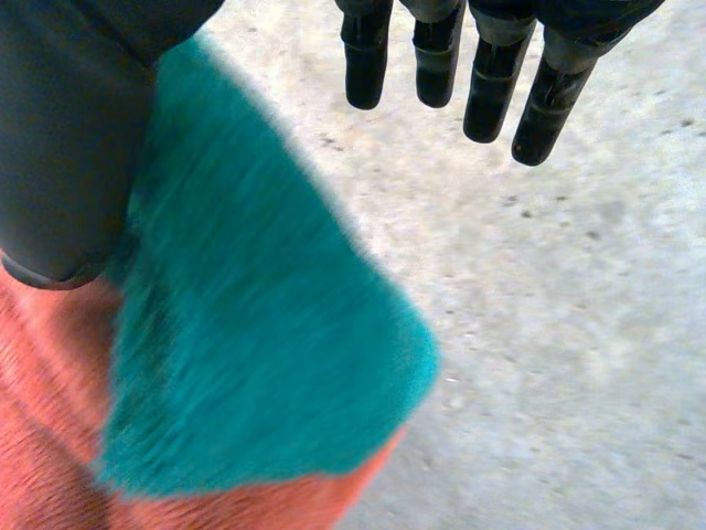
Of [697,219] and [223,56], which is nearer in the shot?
[697,219]

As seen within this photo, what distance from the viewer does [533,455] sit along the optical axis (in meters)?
0.514

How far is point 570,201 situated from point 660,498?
1.140ft

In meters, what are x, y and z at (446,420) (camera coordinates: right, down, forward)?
(0.120, 0.197, 0.538)

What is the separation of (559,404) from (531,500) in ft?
0.414

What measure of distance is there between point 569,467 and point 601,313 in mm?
187

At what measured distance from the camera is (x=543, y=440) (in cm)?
51.0

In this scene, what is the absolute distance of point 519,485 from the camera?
52.2 centimetres

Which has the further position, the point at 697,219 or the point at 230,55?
the point at 230,55

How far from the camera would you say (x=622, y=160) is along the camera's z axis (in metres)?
0.463

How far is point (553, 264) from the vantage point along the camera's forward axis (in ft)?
1.608

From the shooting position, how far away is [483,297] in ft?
1.684

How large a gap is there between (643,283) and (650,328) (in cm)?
5.0

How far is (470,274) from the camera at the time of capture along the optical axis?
515 millimetres

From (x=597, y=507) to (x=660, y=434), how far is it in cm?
11.2

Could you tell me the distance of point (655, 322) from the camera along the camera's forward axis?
46.9cm

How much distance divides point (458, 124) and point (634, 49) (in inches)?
7.54

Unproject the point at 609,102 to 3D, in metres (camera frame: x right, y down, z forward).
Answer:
(0.279, -0.171, 0.462)

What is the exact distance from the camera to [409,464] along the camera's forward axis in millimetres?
556

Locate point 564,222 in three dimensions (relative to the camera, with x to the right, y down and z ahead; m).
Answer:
(0.240, -0.043, 0.483)
